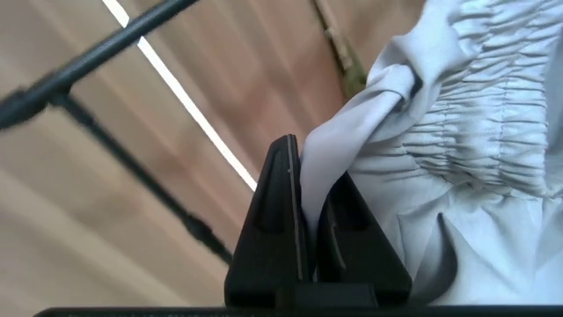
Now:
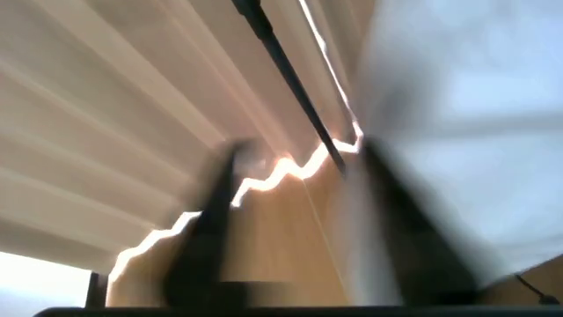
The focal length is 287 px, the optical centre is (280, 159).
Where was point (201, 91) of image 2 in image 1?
[169, 272]
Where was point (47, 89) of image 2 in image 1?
[17, 295]
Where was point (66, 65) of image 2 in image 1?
[42, 270]
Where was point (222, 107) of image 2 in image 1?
[189, 283]
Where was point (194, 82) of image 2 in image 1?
[163, 265]
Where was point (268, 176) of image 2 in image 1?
out of view
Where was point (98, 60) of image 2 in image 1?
[75, 262]
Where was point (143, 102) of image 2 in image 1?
[113, 290]
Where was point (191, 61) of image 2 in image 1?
[160, 249]
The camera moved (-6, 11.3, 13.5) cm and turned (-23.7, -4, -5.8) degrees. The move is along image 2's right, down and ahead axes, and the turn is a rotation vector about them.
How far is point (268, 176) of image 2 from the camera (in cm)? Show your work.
In image 1: out of view, so can't triangulate
Estimated depth ≈ 109.0 cm
